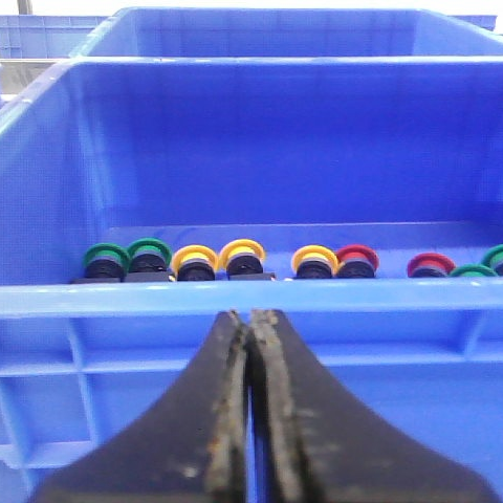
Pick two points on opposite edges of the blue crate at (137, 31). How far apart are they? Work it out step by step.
True size: about 41.2 cm
Opposite edges: (93, 32), (485, 32)
Size in pixels = 485 - 93 = 392 px
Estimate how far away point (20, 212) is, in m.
0.301
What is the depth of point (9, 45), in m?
1.209
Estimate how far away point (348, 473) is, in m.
0.056
